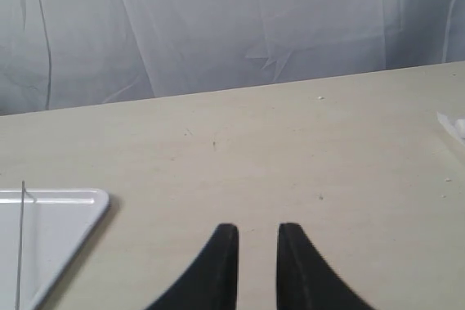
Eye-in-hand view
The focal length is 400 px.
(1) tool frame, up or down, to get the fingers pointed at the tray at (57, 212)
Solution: Shift down.
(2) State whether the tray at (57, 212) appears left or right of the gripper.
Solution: Left, that's it.
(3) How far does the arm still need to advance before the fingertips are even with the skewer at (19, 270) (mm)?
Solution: Something like 217 millimetres.
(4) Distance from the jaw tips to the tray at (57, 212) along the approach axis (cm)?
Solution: 29.6 centimetres ahead.
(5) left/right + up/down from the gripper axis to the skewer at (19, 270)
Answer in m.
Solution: Move 0.223 metres left and 0.170 metres down.
